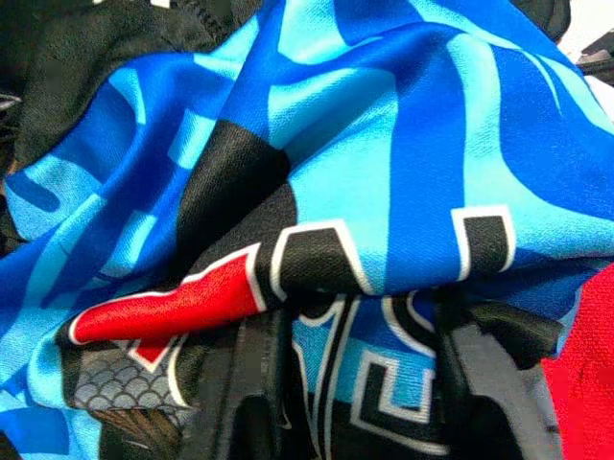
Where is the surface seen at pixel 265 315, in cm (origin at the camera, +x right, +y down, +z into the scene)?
(-0.9, 1.8, 8.4)

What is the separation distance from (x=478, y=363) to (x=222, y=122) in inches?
2.84

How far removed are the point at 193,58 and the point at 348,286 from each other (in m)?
0.068

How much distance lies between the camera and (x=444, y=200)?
7.6 cm

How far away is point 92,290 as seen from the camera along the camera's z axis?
0.312ft

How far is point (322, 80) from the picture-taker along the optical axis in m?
0.081

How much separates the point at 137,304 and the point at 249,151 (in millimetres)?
42

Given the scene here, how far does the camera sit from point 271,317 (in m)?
0.083

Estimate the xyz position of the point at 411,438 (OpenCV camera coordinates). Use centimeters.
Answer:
(2.1, 4.2, 7.8)

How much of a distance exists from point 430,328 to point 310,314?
2.6 centimetres

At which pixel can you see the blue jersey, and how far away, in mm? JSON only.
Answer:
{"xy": [384, 144], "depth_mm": 83}

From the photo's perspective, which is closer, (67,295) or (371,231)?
(371,231)

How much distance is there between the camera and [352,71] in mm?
81

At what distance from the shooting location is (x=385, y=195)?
0.253ft

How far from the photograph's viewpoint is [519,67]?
84 mm

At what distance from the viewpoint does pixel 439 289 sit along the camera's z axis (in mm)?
86
